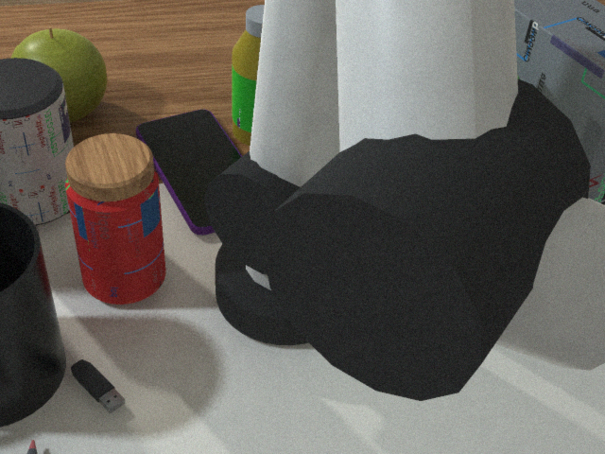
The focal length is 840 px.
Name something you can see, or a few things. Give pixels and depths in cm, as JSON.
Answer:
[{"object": "phone", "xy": [189, 160], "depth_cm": 71.0}, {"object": "can", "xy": [18, 134], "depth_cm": 59.0}, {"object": "plug", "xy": [97, 385], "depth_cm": 54.1}, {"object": "jar", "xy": [116, 218], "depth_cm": 53.8}]

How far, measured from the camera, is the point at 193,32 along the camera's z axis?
2.878ft

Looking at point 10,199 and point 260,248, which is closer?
point 260,248

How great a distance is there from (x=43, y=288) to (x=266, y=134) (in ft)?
0.523

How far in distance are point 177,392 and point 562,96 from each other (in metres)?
0.314

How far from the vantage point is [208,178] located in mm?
695

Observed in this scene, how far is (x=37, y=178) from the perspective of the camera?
621 millimetres

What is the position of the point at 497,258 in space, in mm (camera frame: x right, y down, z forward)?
(55, 9, 234)

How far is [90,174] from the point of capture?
20.79 inches

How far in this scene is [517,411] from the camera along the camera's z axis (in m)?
0.554

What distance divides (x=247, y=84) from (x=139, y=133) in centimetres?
10.8

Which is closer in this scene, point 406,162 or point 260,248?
point 406,162

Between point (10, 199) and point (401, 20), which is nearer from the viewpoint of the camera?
point (401, 20)

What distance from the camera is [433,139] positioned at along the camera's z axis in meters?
0.248

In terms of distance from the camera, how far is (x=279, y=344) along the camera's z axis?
578 mm

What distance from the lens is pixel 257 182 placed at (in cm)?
49.6

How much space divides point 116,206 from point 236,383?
14.1 centimetres

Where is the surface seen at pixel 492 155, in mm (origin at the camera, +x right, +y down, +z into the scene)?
(56, -21, 248)
